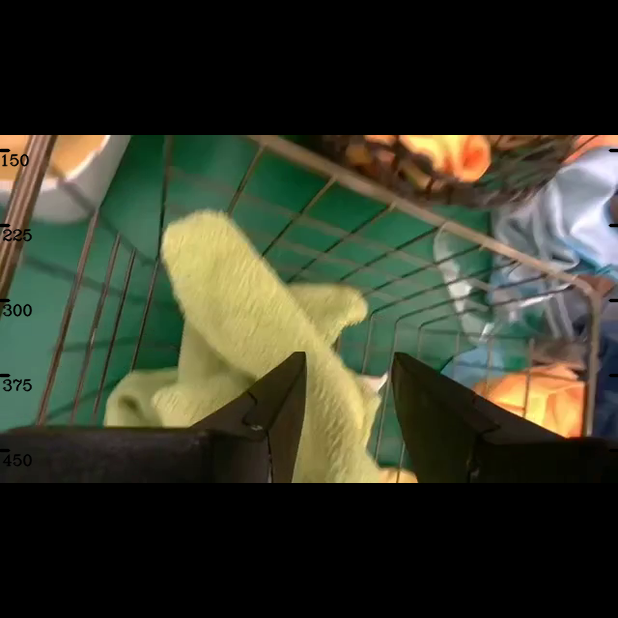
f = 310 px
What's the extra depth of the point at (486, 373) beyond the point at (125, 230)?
About 6.0 in
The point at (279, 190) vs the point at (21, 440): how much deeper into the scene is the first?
About 7.9 in
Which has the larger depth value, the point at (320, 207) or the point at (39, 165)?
The point at (320, 207)
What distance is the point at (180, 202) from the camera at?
About 8.1 in
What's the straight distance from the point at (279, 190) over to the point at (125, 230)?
About 4.3 in
